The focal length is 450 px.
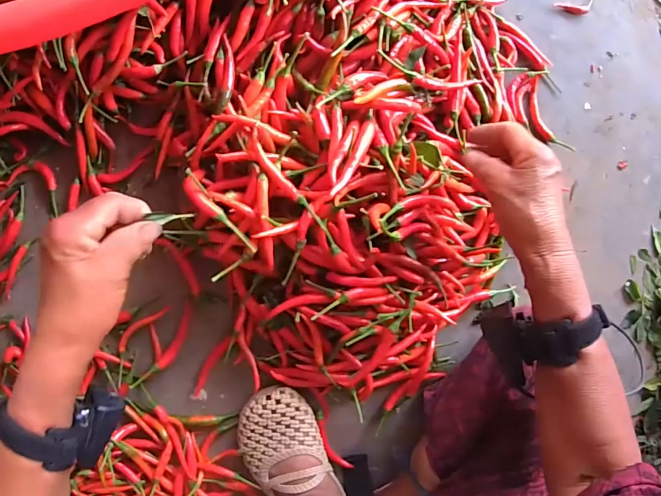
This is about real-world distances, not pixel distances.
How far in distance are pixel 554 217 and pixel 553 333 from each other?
0.291 ft

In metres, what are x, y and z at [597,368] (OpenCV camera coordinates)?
(0.205, 0.092, 0.290)

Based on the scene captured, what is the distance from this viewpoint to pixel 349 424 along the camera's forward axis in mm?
495

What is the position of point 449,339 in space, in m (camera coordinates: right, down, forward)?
(0.137, 0.106, 0.496)

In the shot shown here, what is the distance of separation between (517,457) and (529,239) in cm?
22.6

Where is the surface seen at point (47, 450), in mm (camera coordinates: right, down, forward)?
(-189, 130, 228)

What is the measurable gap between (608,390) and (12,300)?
0.624 m

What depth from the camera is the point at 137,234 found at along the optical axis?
0.955 feet

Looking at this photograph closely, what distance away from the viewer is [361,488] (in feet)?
1.649

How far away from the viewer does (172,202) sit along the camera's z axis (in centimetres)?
44.6

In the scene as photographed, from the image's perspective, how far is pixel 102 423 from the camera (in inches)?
11.56

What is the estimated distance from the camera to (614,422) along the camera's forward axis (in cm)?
27.7

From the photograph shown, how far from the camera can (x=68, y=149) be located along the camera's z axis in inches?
16.53

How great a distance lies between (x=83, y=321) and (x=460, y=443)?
1.192 feet

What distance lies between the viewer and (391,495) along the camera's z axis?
49.7 centimetres

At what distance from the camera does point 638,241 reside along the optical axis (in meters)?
0.521

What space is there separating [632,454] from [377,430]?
0.984 feet

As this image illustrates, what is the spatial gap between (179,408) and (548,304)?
0.408 m
